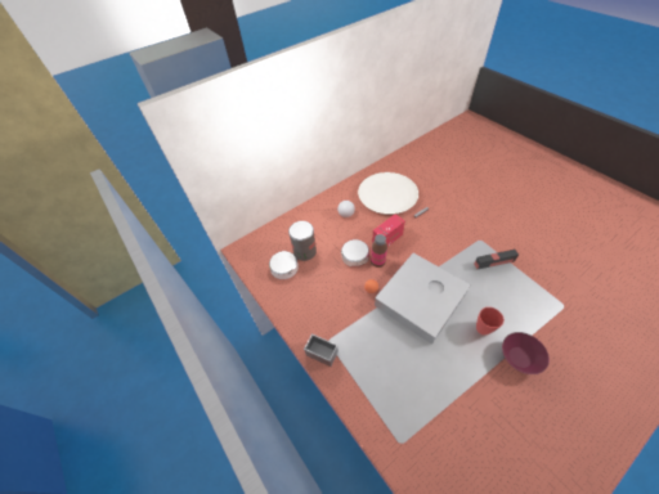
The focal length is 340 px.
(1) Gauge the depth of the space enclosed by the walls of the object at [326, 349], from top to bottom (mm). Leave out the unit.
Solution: 42
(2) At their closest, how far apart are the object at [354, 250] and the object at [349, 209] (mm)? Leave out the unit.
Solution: 110
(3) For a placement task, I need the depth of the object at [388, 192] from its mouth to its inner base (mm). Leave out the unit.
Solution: 16
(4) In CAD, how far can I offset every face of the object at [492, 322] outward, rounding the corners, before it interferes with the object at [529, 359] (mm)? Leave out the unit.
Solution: 24
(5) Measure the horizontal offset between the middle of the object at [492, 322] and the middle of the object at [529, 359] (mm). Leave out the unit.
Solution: 102
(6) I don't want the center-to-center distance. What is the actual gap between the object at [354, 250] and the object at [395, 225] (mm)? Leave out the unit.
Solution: 30
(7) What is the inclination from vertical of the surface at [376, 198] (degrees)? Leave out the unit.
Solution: 89
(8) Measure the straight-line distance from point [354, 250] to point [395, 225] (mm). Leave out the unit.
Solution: 146
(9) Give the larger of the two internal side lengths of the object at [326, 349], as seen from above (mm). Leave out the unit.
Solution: 67
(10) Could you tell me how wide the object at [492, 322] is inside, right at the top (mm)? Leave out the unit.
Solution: 55
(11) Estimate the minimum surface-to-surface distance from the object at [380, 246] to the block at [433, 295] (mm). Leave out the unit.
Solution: 56
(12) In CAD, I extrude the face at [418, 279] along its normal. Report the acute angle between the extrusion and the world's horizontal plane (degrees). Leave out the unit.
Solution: 90
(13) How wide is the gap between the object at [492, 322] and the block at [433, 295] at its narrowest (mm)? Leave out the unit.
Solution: 54
